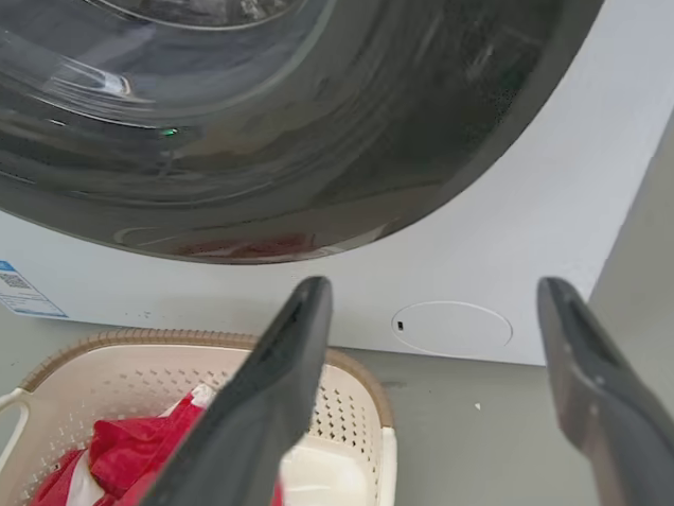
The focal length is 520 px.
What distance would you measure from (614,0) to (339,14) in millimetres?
129

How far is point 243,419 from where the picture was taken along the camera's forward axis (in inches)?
3.30

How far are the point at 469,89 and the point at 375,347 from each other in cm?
34.7

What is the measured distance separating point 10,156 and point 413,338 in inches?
13.61

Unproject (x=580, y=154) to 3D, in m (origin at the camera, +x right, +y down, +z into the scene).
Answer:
(0.144, -0.059, 0.295)

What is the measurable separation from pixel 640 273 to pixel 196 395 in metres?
0.504

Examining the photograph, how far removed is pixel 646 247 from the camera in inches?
23.65

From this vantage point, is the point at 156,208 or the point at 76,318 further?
the point at 76,318

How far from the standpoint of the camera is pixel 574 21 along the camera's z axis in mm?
193

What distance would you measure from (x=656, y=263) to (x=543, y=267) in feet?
0.999

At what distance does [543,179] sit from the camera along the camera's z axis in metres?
0.316

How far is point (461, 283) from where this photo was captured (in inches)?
16.63

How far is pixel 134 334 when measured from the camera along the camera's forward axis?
469mm

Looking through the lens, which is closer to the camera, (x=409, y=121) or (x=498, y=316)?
(x=409, y=121)

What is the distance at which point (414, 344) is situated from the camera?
1.697ft

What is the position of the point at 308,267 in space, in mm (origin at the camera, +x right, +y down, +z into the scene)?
(-23, 12, 455)

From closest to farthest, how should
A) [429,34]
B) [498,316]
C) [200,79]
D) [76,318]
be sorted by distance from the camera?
[429,34] < [200,79] < [498,316] < [76,318]

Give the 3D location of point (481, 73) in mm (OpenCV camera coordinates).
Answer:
(64, -80, 227)

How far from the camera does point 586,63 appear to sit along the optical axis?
0.827 feet

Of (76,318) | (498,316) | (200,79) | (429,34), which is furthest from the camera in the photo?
(76,318)

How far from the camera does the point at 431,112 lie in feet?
0.833

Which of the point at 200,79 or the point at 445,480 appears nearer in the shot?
the point at 200,79

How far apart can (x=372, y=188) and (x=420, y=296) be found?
171 mm
